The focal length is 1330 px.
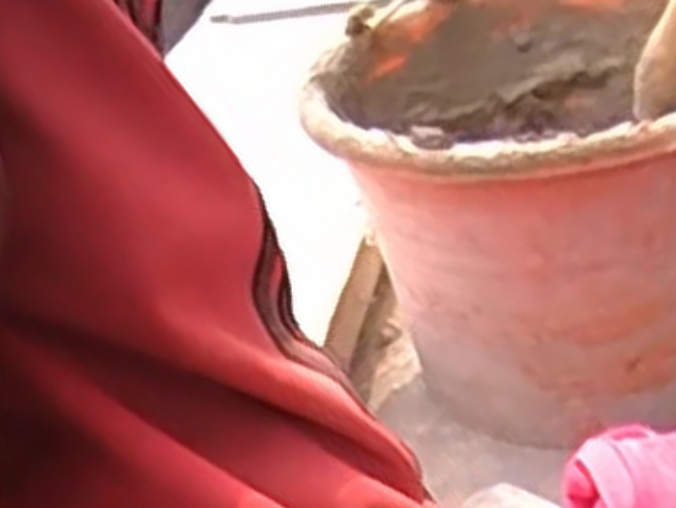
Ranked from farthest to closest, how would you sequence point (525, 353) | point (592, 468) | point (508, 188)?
point (525, 353)
point (508, 188)
point (592, 468)

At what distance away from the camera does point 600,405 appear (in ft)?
2.243

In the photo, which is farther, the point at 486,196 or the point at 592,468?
the point at 486,196

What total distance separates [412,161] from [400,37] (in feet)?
0.615

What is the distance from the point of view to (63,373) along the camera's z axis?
0.282m

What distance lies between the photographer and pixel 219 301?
293 millimetres

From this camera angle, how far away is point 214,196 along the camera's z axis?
0.285 metres

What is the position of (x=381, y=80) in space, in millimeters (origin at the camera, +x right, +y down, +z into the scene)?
(26, -100, 779)

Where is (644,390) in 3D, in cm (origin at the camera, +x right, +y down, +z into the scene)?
(15.9, 7.0, 68.1)

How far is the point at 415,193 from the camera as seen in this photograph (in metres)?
0.627

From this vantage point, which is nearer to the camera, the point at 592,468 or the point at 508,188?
the point at 592,468

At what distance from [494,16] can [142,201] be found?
1.901 ft

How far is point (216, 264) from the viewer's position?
29.0 centimetres

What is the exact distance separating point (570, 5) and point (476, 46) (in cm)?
6.2

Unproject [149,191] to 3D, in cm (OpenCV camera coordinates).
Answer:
(-3.8, -1.3, 27.4)

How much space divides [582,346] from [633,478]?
0.178m

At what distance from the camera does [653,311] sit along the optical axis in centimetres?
65.4

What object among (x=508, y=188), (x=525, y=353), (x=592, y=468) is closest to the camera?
(x=592, y=468)

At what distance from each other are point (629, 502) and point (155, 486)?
25.1 centimetres

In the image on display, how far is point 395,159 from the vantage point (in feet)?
2.025

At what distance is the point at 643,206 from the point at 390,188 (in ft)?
0.393

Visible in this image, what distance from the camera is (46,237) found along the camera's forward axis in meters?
0.266
